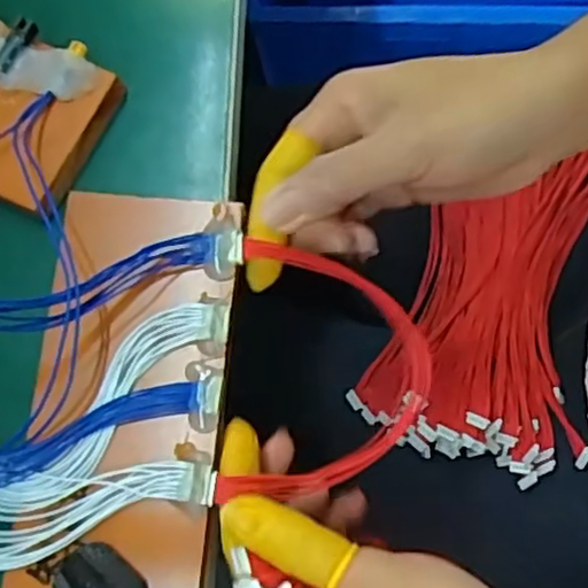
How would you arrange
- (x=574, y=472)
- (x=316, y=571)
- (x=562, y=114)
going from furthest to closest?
(x=574, y=472) → (x=562, y=114) → (x=316, y=571)

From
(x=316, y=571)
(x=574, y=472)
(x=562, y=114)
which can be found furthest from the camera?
(x=574, y=472)

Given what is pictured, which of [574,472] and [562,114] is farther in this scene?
[574,472]

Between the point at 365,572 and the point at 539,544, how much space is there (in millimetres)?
167

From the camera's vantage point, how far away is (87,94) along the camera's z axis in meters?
0.347

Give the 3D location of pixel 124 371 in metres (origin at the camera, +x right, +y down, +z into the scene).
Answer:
(-0.067, 0.032, 0.305)

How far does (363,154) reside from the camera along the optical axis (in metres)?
0.307

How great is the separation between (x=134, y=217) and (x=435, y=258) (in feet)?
0.670

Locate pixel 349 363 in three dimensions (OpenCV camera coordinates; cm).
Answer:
(3.3, 4.1, 43.6)

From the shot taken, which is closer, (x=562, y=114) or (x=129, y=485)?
(x=129, y=485)

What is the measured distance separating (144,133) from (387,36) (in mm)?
425

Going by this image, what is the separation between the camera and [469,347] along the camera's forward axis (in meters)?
0.421

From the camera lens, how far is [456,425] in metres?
0.390

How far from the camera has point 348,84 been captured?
1.065ft

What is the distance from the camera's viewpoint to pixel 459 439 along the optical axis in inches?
15.29

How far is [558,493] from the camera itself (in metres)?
0.390

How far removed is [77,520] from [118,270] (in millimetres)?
97

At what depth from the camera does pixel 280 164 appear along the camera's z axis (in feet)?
1.089

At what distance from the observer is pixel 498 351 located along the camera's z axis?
421 mm

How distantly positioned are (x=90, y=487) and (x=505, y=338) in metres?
0.247

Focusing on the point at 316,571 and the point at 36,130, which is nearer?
the point at 316,571

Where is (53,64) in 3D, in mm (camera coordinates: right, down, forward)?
(-102, -96, 346)
